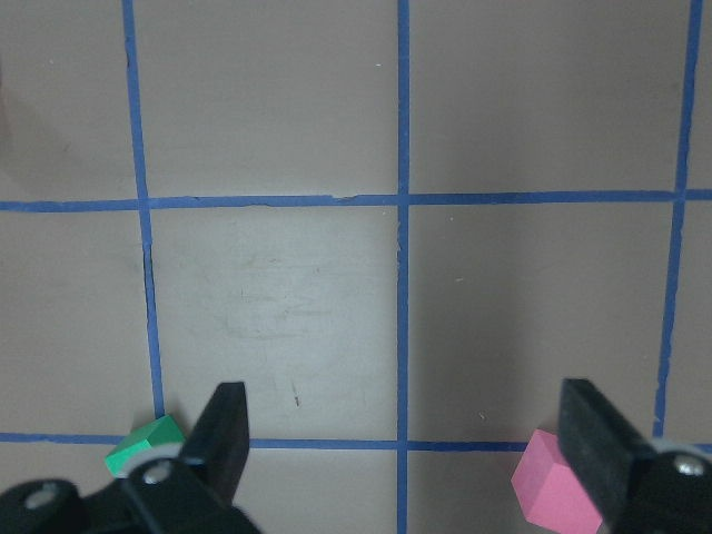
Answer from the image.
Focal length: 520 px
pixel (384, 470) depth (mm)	512
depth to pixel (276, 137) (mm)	466
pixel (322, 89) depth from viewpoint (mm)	457
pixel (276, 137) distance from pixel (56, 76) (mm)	208
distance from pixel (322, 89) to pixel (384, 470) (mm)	365
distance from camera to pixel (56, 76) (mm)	468
